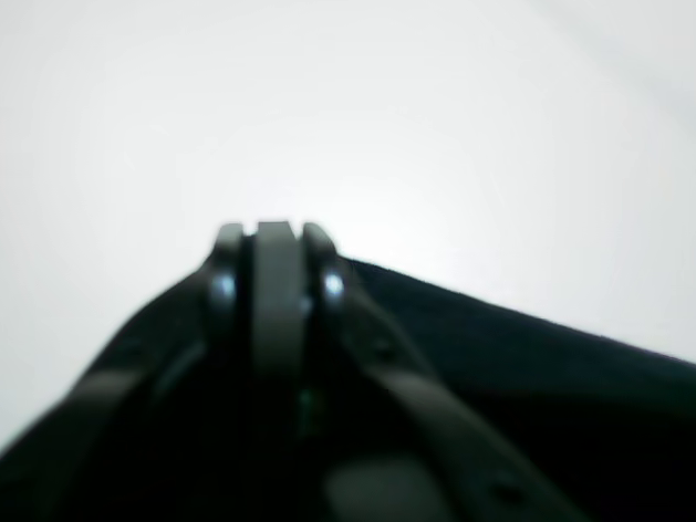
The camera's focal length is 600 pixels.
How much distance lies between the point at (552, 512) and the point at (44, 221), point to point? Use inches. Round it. 10 inches
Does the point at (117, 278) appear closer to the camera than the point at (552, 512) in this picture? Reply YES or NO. NO
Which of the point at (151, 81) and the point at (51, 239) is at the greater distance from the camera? the point at (151, 81)
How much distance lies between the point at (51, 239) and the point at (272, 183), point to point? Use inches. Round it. 4 inches
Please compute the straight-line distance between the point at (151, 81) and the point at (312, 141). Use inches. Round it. 3 inches
